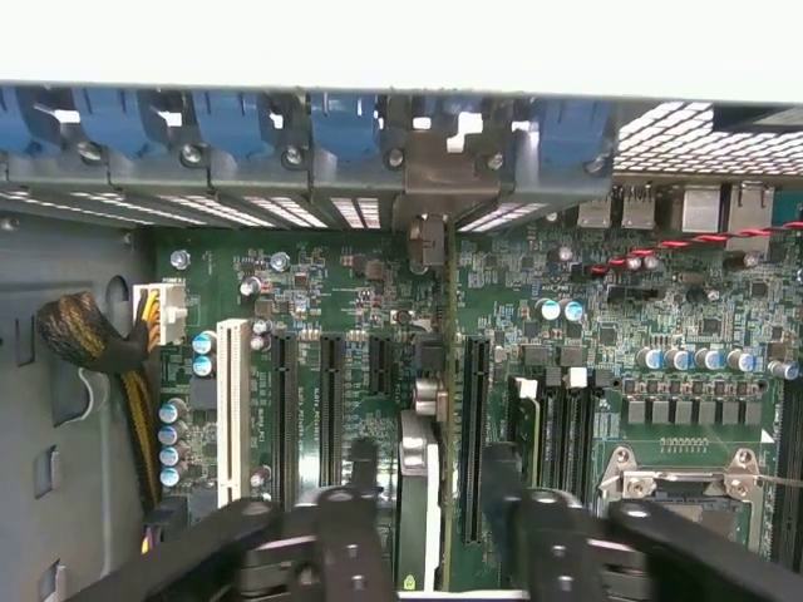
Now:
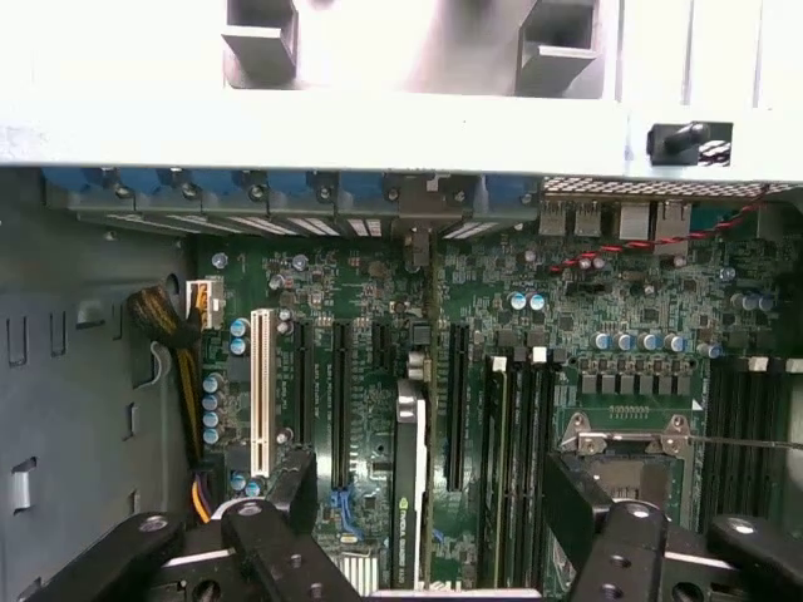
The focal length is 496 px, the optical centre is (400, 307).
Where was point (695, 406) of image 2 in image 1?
[765, 438]
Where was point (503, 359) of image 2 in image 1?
[533, 383]
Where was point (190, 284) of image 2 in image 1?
[138, 288]
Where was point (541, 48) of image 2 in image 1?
out of view
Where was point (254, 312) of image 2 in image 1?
[221, 324]
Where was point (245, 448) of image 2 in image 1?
[212, 490]
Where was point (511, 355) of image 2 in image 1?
[542, 377]
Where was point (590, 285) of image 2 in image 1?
[638, 289]
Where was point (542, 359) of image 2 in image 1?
[582, 383]
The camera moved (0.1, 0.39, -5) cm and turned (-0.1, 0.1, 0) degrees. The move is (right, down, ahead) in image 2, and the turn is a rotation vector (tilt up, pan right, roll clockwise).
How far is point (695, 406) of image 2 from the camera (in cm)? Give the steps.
Match in image 1: (765, 438)
Lens distortion: small
Corrected for the turn = (765, 438) rotated by (0.1, -0.1, 0) degrees = (764, 437)
Disparity in x = 764 − 695 = 69 px
Pixels from centre = 764 − 400 = 364 px
Depth = (focal length × move right − pixels from centre × move ahead) ÷ disparity = (496 × 0.1 − 364 × (-5)) ÷ 69 = (49.6 − (-1820)) ÷ 69 = 1869.6 ÷ 69 = 27.1 cm
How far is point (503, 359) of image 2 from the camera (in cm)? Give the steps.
Match in image 1: (533, 383)
Lens distortion: small
Corrected for the turn = (533, 383) rotated by (0.1, -0.1, 0) degrees = (532, 382)
Disparity in x = 532 − 503 = 29 px
Pixels from centre = 532 − 400 = 132 px
Depth = (focal length × move right − pixels from centre × move ahead) ÷ disparity = (496 × 0.1 − 132 × (-5)) ÷ 29 = (49.6 − (-660)) ÷ 29 = 709.6 ÷ 29 = 24.5 cm
